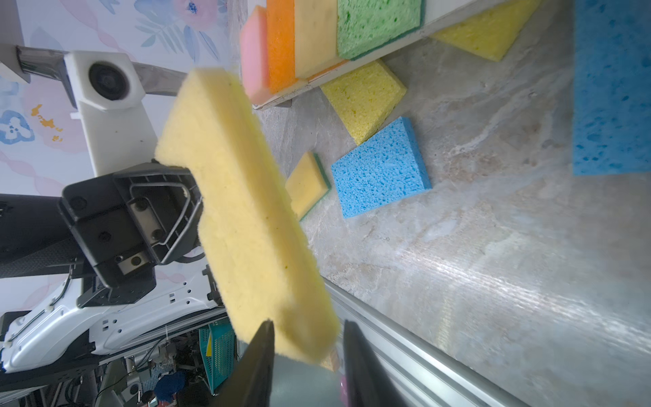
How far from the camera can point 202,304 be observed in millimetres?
426

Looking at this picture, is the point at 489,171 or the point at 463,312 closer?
the point at 489,171

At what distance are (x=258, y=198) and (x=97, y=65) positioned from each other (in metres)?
0.17

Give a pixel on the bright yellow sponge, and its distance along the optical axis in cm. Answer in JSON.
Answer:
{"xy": [246, 197], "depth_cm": 9.2}

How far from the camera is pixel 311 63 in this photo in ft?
0.79

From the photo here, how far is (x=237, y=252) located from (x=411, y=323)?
248 mm

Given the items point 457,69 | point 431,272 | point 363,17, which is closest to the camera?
point 363,17

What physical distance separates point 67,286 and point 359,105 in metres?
0.40

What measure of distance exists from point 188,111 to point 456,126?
224 mm

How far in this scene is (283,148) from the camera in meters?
0.47

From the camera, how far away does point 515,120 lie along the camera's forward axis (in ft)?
0.59

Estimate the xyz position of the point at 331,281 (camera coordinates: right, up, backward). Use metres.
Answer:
(0.034, -0.122, -0.385)

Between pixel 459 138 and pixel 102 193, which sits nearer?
pixel 102 193

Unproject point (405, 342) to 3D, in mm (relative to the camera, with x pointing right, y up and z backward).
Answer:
(115, -158, -278)

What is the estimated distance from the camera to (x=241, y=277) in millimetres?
116

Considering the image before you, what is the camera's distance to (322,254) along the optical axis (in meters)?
0.40

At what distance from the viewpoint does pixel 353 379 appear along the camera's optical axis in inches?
2.89

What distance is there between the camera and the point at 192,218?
5.27 inches
